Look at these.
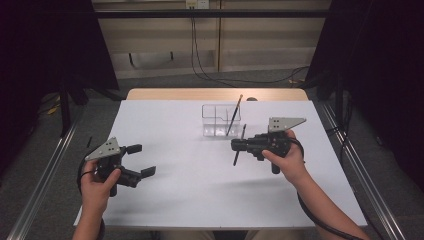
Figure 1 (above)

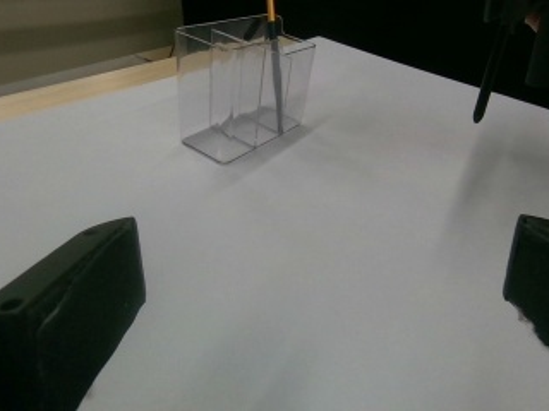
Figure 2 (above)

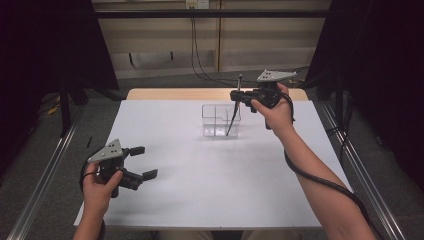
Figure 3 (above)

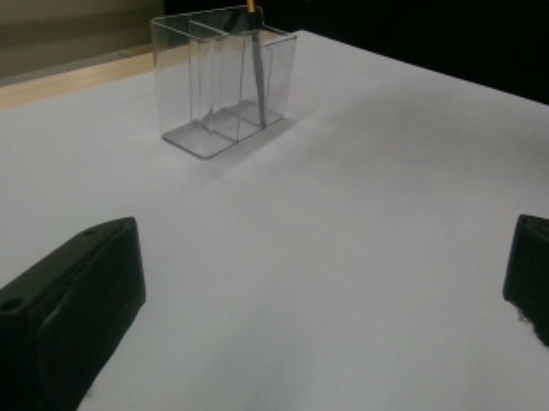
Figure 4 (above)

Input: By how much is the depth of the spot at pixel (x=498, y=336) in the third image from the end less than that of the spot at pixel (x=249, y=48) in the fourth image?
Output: 3 inches.
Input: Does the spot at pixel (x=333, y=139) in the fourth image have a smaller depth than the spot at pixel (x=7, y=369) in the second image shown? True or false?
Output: False.
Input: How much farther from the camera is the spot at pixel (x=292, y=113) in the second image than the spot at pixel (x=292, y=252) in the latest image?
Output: 5 inches.
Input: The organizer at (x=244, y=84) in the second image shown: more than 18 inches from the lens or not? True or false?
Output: False.
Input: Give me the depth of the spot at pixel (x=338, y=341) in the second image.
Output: 8 inches.
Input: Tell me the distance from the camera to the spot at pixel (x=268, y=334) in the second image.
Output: 8 inches.
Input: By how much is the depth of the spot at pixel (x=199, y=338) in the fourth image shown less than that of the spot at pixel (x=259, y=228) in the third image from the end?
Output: 3 inches.
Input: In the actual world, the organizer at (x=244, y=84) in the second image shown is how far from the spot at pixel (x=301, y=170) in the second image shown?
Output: 4 inches.
